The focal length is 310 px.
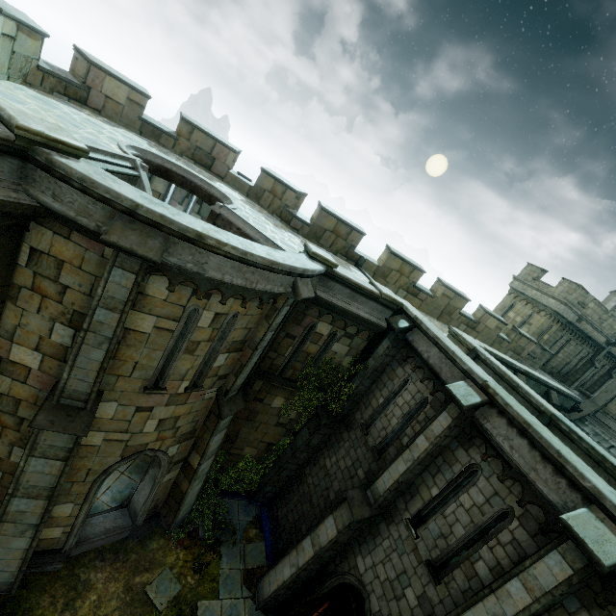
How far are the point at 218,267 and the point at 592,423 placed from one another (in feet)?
73.3

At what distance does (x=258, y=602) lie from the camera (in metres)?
10.2

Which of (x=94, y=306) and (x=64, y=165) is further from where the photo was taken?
(x=94, y=306)

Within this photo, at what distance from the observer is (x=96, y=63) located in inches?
378

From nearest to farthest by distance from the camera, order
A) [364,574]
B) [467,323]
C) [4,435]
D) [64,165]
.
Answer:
[64,165] < [4,435] < [364,574] < [467,323]

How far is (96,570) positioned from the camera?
30.0ft

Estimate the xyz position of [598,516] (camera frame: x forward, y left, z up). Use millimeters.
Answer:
(5156, -4858, -3489)

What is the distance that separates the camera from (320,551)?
30.1 ft

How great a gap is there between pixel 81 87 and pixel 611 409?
92.4 feet

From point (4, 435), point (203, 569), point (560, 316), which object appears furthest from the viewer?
point (560, 316)

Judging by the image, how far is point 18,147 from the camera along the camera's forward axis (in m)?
4.51

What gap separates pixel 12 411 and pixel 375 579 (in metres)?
9.86

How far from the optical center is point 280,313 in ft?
27.1

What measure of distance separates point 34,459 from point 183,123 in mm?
12135

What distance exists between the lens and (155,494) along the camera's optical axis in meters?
9.74

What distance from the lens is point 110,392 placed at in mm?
7066

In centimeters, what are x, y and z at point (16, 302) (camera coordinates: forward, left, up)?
(591, 558, 10)

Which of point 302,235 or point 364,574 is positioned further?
point 302,235

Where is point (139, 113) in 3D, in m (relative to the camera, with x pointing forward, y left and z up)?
(11.41, 6.26, 7.22)

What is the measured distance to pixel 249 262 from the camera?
20.7ft

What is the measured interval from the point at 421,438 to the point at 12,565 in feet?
34.8

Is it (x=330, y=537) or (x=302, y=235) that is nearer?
(x=330, y=537)

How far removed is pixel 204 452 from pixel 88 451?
3.12 m
